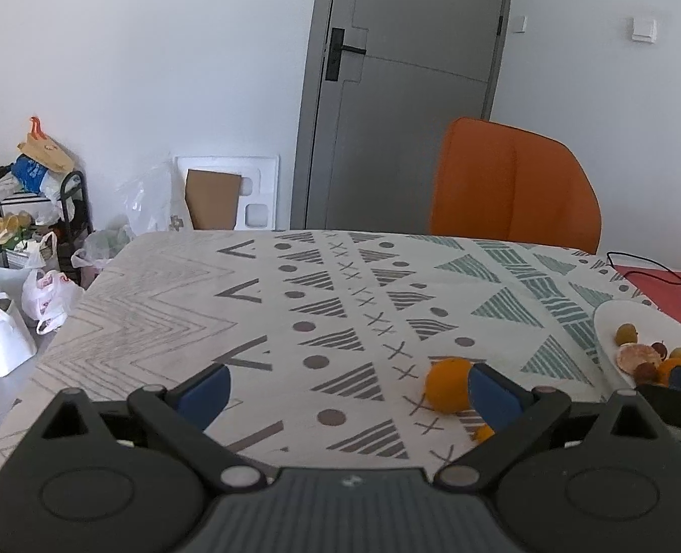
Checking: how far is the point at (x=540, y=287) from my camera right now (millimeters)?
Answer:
Around 407 mm.
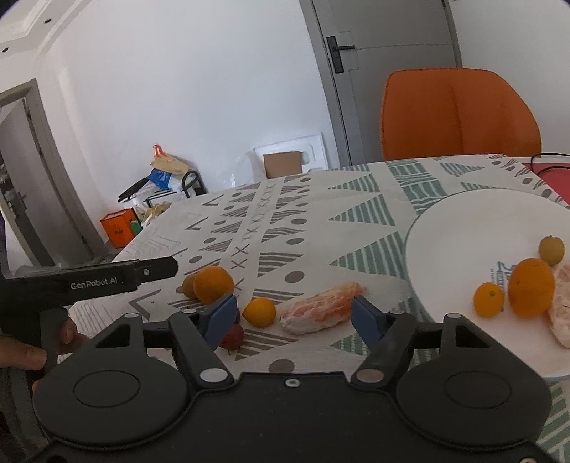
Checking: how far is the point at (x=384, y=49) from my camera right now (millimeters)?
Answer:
Around 1182 mm.
